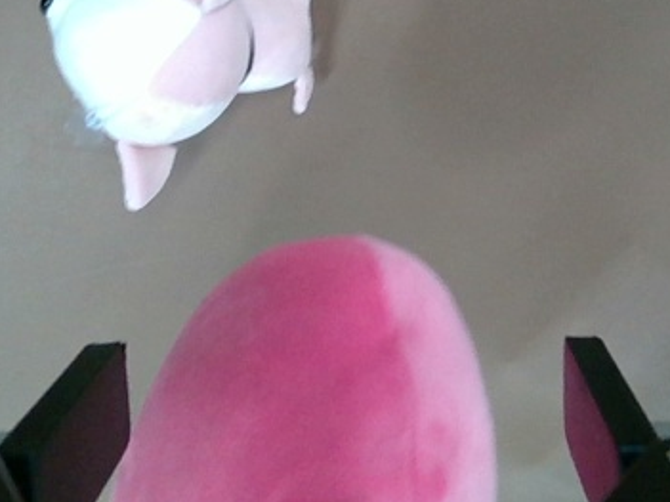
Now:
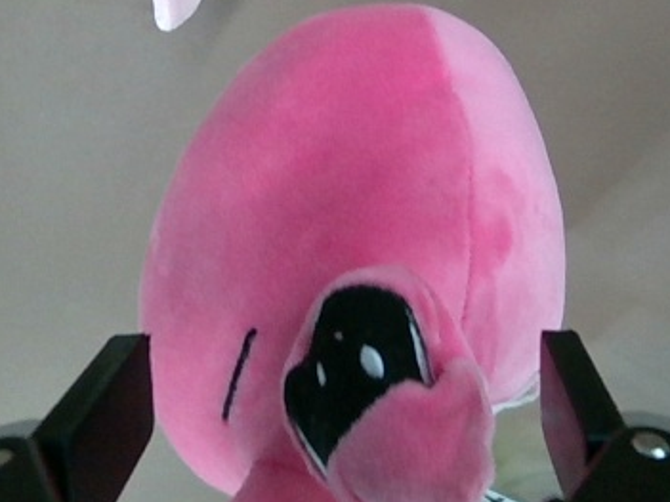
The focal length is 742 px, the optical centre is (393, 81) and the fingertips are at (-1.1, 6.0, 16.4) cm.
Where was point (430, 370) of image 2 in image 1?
out of view
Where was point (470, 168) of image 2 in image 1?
[412, 425]
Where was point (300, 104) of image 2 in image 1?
[266, 359]
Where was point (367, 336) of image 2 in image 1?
out of view
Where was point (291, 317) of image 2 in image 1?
out of view
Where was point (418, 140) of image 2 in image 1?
[368, 401]
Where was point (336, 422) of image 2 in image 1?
out of view
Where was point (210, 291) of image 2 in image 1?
out of view
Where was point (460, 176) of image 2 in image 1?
[403, 434]
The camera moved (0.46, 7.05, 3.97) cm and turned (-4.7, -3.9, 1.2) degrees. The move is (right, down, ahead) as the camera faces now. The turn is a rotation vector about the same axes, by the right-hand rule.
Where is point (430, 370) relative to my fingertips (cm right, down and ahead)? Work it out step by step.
In image 1: out of view, so can't triangulate
Estimated depth ~ 15.5 cm
Right of the camera = (x - centre x) * depth / focal length = (430 - 393) * 15.5 / 742 = 0.8 cm
Down from the camera = (y - centre y) * depth / focal length = (370 - 81) * 15.5 / 742 = 6.0 cm
From the fingertips = (right, down, depth) - fingertips = (0.8, 6.0, 15.5) - (-1.1, 6.0, 16.4) = (1.9, 0.0, -0.9) cm
Would the fingertips close on that exact spot? yes
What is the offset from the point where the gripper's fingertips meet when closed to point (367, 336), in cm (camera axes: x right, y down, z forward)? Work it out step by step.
In image 1: out of view, so can't triangulate
Estimated depth ~ 15.9 cm
Right of the camera = (x - centre x) * depth / focal length = (367 - 393) * 15.9 / 742 = -0.6 cm
Down from the camera = (y - centre y) * depth / focal length = (336 - 81) * 15.9 / 742 = 5.5 cm
From the fingertips = (right, down, depth) - fingertips = (-0.6, 5.5, 15.9) - (-1.1, 6.0, 16.4) = (0.5, -0.5, -0.5) cm
Would the fingertips close on that exact spot? yes
